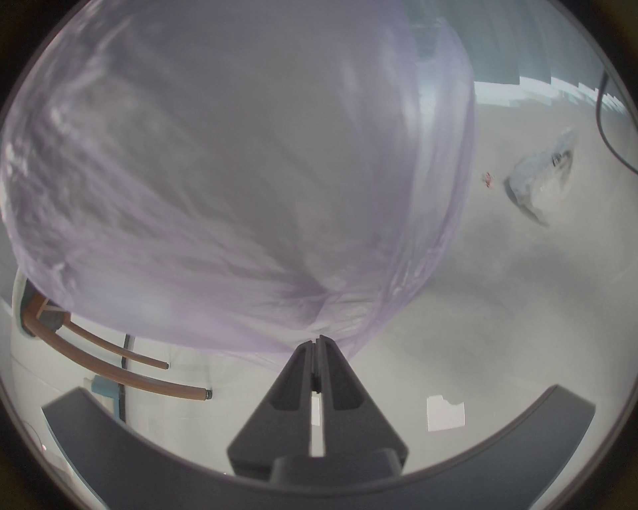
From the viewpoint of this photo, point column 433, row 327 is 0.147 metres away.
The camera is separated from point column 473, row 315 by 0.130 metres.
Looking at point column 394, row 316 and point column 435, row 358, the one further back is point column 394, row 316.
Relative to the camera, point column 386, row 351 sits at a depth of 0.162 metres.
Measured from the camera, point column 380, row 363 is 0.161 metres away.
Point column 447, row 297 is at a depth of 0.149 metres.
